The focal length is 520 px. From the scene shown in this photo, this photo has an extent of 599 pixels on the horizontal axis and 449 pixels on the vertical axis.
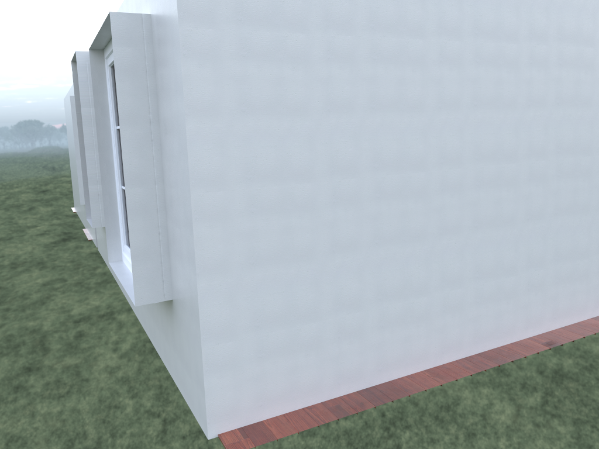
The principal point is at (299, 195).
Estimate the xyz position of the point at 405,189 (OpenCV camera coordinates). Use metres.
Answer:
(0.76, -0.05, 3.70)

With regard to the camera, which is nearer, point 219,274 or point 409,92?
point 219,274

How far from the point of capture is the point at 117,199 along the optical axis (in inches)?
193

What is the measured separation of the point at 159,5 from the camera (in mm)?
3226

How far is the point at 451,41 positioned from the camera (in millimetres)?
3767

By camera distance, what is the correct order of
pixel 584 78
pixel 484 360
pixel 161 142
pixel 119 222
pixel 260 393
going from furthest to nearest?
pixel 119 222
pixel 584 78
pixel 484 360
pixel 161 142
pixel 260 393

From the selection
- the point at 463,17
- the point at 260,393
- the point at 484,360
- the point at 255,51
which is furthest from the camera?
the point at 484,360

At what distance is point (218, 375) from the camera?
3178 mm

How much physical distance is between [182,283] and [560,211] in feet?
10.6

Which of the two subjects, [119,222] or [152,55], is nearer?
[152,55]

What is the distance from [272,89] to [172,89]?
0.61 metres

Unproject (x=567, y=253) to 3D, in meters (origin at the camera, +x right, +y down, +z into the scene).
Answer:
(2.37, 0.51, 4.57)

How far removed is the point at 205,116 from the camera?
300 centimetres

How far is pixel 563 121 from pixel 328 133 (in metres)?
2.30

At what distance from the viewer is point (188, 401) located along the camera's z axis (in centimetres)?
358

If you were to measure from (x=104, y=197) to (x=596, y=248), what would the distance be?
4.59 m

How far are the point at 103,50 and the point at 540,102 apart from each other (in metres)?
3.85

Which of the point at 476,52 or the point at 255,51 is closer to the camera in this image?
the point at 255,51

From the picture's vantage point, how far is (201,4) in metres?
2.93

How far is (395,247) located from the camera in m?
3.71

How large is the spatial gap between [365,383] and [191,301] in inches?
55.4

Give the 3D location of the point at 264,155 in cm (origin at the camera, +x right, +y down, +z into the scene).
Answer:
(-21, -24, 319)

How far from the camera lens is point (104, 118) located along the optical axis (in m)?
4.80
